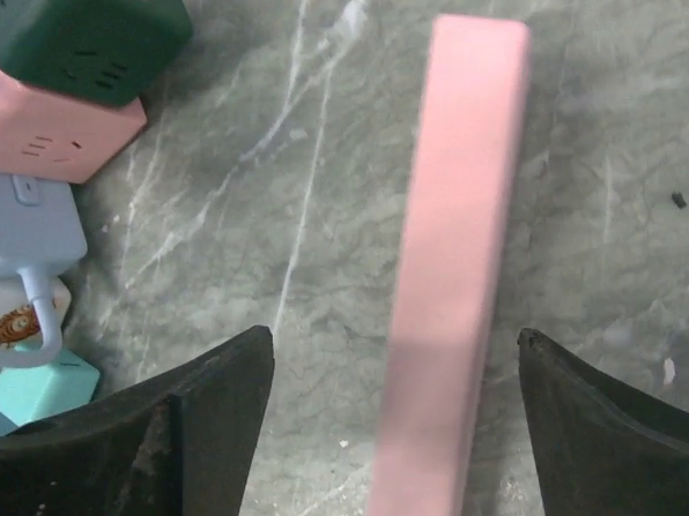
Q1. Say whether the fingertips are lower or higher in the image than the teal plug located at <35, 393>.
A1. In the image, the fingertips appear higher than the teal plug located at <35, 393>.

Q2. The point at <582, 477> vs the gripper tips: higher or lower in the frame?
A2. The point at <582, 477> is lower in the frame.

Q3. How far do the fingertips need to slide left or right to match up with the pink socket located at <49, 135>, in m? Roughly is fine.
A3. It's 0.16 metres left.

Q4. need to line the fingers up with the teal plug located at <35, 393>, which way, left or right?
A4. For the teal plug located at <35, 393>, it's left.

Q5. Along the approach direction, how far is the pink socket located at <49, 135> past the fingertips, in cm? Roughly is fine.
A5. 12 centimetres forward.

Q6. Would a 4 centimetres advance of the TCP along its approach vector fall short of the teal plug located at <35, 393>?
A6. no

